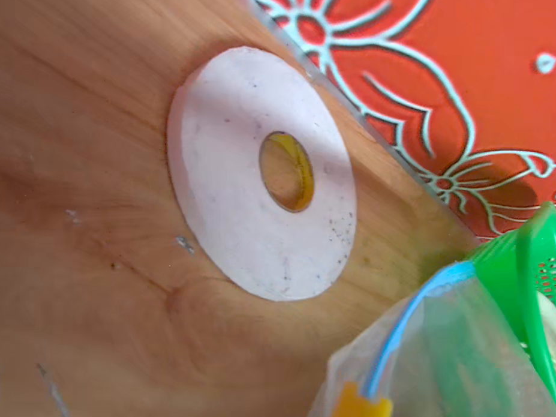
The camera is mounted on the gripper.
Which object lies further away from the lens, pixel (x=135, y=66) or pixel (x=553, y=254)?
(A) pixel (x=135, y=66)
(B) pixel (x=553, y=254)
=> (B) pixel (x=553, y=254)
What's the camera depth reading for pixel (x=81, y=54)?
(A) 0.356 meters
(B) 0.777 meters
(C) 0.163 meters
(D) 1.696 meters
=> (C) 0.163 meters
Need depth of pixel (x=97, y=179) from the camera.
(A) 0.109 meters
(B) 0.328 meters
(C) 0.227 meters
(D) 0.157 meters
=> (D) 0.157 meters
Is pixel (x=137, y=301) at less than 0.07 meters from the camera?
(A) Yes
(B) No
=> (B) No
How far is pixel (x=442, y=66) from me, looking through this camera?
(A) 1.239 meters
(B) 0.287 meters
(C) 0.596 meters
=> (B) 0.287 meters
